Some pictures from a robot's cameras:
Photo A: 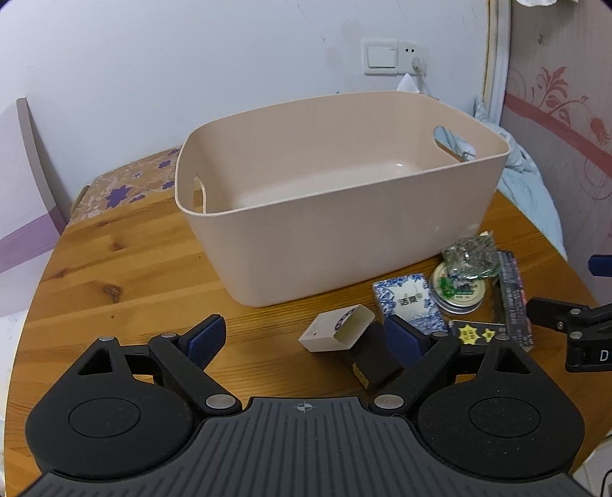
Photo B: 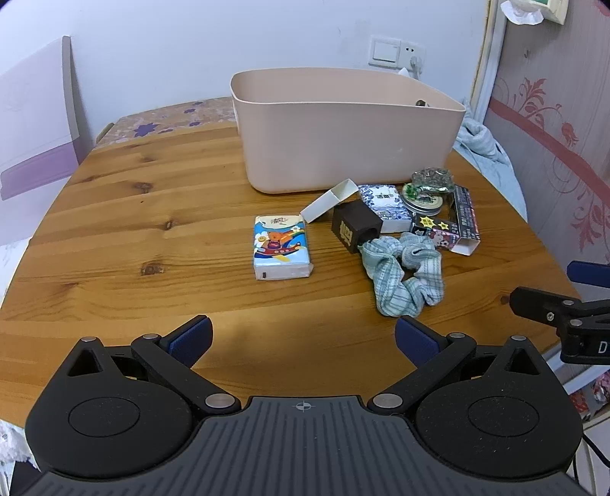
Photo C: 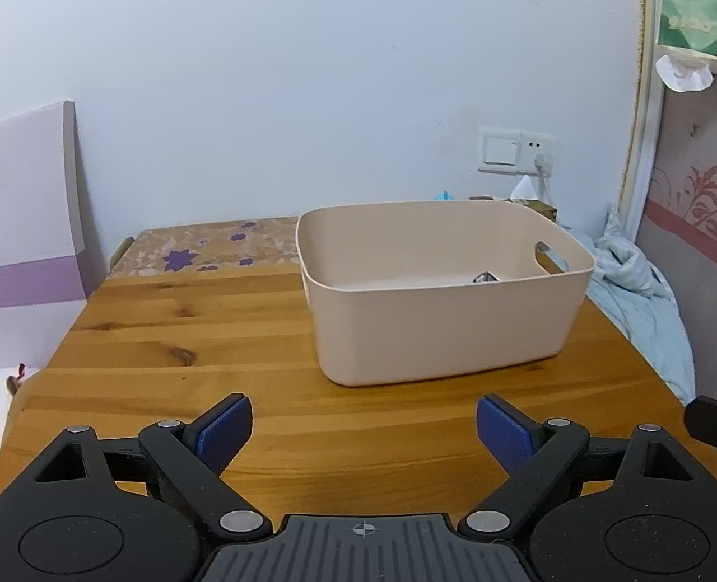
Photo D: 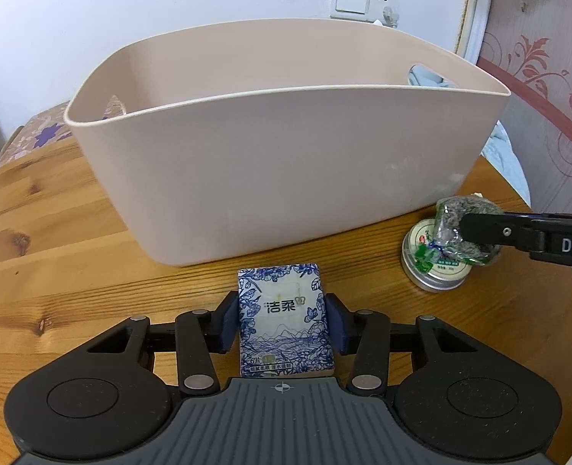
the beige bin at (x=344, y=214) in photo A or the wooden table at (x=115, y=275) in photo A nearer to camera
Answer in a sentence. From the camera's viewpoint, the closer of the beige bin at (x=344, y=214) in photo A and the wooden table at (x=115, y=275) in photo A is the beige bin.
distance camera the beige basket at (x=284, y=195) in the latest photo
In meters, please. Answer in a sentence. The beige basket at (x=284, y=195) in the latest photo has a depth from the camera of 0.144 m.
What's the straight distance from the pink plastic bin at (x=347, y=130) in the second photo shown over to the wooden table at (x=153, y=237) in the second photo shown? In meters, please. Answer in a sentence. In the real scene, the pink plastic bin at (x=347, y=130) in the second photo shown and the wooden table at (x=153, y=237) in the second photo shown are separated by 0.235 m, point to point.
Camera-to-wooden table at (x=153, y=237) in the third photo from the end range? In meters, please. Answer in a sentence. The wooden table at (x=153, y=237) in the third photo from the end sits 0.281 m from the camera.
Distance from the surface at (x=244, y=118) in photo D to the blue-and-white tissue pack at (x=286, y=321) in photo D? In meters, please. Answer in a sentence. The segment joining the blue-and-white tissue pack at (x=286, y=321) in photo D and the surface at (x=244, y=118) in photo D has a length of 0.091 m.
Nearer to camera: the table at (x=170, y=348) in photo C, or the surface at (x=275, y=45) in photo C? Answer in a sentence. Of the two, the table at (x=170, y=348) in photo C and the surface at (x=275, y=45) in photo C, the one nearest the camera is the table at (x=170, y=348) in photo C.
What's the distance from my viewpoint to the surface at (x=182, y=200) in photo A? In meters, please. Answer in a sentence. The estimated depth of the surface at (x=182, y=200) in photo A from the camera is 0.185 m.
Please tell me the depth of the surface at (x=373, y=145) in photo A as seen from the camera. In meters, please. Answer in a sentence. The image puts the surface at (x=373, y=145) in photo A at a depth of 0.372 m.
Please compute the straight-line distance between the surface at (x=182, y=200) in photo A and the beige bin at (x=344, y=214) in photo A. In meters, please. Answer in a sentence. The Euclidean distance from the surface at (x=182, y=200) in photo A to the beige bin at (x=344, y=214) in photo A measures 0.112 m.
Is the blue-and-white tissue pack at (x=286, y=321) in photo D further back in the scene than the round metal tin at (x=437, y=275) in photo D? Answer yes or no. no
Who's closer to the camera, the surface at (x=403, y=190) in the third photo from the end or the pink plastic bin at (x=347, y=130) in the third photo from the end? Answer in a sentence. Of the two, the surface at (x=403, y=190) in the third photo from the end and the pink plastic bin at (x=347, y=130) in the third photo from the end, the one nearest the camera is the pink plastic bin at (x=347, y=130) in the third photo from the end.
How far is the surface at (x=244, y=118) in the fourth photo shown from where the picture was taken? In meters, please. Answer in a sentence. The surface at (x=244, y=118) in the fourth photo shown sits 0.100 m from the camera.
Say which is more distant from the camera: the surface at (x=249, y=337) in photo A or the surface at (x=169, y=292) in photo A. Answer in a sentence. Between the surface at (x=249, y=337) in photo A and the surface at (x=169, y=292) in photo A, the one lying at greater depth is the surface at (x=169, y=292) in photo A.
